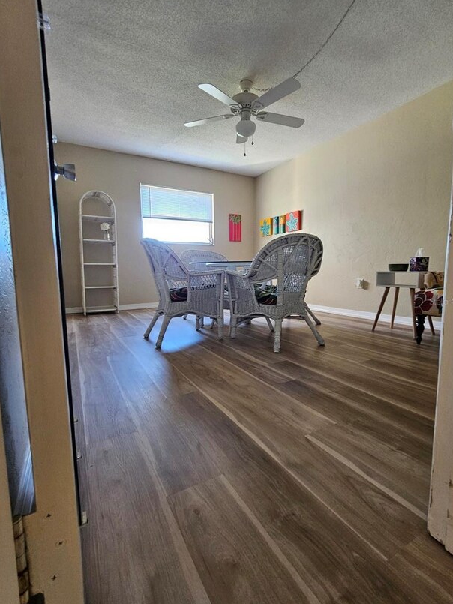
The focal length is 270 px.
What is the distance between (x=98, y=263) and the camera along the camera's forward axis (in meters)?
3.88

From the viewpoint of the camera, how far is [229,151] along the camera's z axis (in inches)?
160

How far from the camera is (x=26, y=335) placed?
0.36 m

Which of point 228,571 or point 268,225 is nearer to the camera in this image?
point 228,571

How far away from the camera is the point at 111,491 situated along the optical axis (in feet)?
2.35

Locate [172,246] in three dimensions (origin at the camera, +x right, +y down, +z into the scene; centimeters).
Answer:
(-93, -95, 457)

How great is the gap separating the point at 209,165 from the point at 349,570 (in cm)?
506

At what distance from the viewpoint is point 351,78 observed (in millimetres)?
2445

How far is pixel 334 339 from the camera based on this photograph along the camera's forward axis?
234cm

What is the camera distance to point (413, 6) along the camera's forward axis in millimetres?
1754

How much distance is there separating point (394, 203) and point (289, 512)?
136 inches

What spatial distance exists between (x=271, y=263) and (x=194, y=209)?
10.8 ft

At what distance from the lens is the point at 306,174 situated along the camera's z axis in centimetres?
420

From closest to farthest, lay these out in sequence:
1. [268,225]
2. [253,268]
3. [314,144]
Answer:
[253,268] < [314,144] < [268,225]

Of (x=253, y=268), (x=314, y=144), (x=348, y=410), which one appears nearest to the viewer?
(x=348, y=410)

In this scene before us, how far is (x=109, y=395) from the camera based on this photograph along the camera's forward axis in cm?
129

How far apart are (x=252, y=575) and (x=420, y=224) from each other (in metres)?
3.42

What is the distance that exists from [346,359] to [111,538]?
1.61m

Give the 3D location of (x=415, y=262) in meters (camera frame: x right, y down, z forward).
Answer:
(1.66, -0.34, 2.32)

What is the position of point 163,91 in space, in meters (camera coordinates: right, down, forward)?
(-0.62, -2.05, 2.60)

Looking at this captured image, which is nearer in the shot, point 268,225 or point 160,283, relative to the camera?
point 160,283

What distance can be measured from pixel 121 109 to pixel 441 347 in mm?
3585
